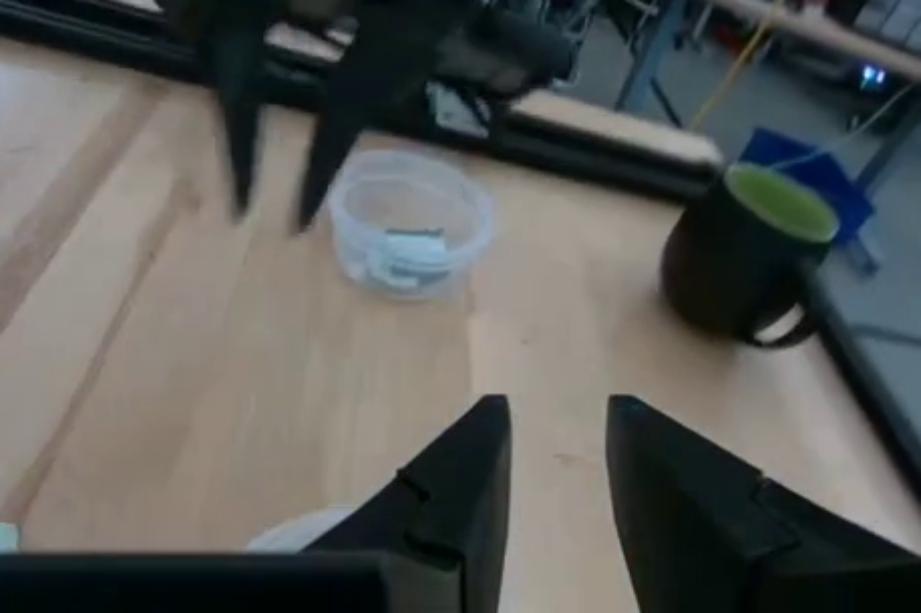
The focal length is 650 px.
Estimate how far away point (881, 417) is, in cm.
46.5
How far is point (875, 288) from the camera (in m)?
2.629
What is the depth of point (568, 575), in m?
0.308
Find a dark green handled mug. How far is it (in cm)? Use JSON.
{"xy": [755, 232], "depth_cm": 42.6}
